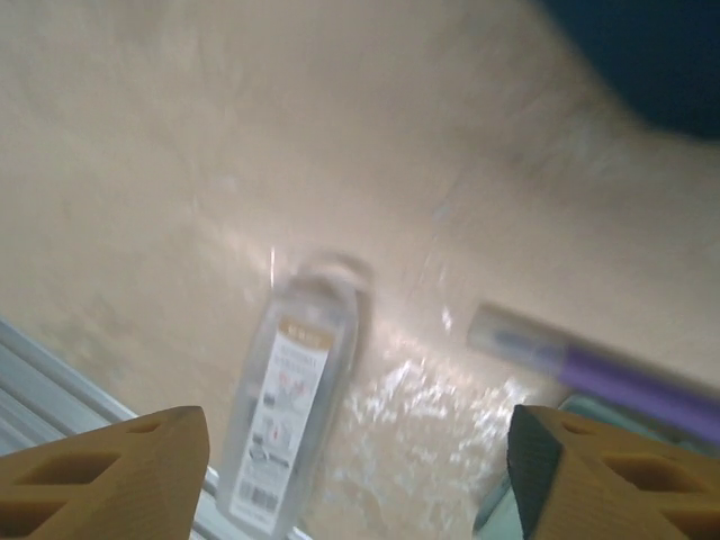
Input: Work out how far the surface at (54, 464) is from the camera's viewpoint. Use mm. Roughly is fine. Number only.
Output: 69
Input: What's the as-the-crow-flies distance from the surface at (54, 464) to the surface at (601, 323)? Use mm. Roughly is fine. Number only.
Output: 173
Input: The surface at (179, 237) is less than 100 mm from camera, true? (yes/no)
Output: no
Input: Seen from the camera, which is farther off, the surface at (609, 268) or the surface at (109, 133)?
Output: surface at (109, 133)
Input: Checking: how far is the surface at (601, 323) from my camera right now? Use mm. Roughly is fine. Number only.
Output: 169
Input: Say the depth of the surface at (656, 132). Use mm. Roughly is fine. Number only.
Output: 152
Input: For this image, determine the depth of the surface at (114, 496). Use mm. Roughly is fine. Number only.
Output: 61
